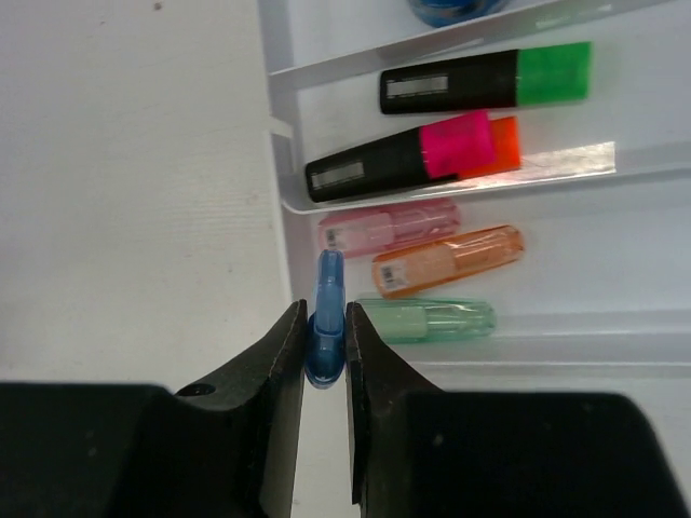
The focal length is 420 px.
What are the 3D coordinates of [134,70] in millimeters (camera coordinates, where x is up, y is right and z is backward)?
(148, -160, -317)

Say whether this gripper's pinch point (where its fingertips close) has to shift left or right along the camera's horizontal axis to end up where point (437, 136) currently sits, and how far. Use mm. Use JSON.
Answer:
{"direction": "right", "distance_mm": 51}

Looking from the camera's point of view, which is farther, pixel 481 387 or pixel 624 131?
pixel 481 387

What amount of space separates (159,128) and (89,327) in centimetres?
19.1

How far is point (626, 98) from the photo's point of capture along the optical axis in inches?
8.04

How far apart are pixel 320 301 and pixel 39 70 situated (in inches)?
14.58

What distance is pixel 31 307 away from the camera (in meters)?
0.40

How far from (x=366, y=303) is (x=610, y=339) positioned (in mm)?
134

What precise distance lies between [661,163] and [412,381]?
19.9 cm

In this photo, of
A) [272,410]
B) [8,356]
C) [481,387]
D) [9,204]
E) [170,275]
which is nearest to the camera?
[272,410]

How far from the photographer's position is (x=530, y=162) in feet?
0.73

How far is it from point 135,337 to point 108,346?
36mm

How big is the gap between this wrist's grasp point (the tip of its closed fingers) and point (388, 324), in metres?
0.11

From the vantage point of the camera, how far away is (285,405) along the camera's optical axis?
0.09 metres

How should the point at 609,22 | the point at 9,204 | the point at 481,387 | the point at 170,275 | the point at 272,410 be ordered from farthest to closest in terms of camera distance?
the point at 9,204, the point at 170,275, the point at 481,387, the point at 609,22, the point at 272,410

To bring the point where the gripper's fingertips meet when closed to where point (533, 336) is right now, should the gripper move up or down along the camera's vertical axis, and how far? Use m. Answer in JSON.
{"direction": "down", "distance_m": 0.023}

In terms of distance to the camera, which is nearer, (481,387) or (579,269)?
(579,269)

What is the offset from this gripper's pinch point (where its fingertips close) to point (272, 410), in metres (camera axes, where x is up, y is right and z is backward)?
(-0.009, -0.007, 0.075)

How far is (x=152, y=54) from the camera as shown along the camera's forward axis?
30.9cm

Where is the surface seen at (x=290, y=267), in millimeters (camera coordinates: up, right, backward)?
(-1, -32, -245)

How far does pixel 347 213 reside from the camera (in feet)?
0.84

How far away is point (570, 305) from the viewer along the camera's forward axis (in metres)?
0.23

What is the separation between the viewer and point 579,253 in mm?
222

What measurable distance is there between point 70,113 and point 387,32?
0.897 ft

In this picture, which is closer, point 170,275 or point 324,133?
point 324,133

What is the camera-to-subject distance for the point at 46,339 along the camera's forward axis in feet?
1.31

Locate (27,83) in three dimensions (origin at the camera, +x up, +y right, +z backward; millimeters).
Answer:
(157, -275, -361)
